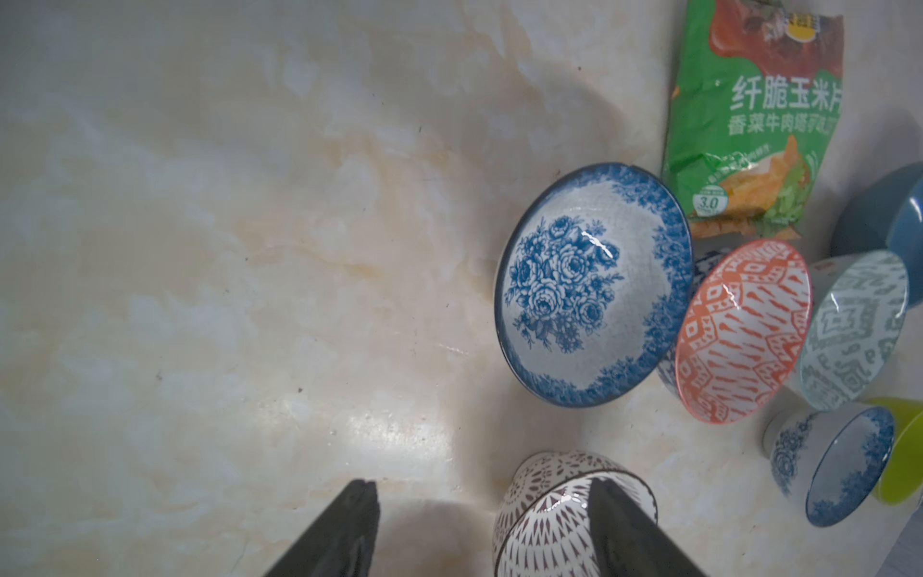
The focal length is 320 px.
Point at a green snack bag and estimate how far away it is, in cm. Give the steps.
Location: (757, 93)
Endpoints: (671, 111), (832, 131)
Apparent size = √((832 - 671)² + (131 - 111)²) = 162 px
True size ≈ 10.3 cm
Depth = focal length · true size / apparent size = 320 · 10.3 / 162 = 20.3 cm
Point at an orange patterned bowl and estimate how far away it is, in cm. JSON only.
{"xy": [748, 315], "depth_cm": 23.8}
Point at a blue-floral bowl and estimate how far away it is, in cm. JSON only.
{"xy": [594, 273], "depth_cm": 21.6}
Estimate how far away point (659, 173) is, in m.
0.224
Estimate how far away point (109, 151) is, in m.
0.140
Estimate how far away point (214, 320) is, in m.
0.166
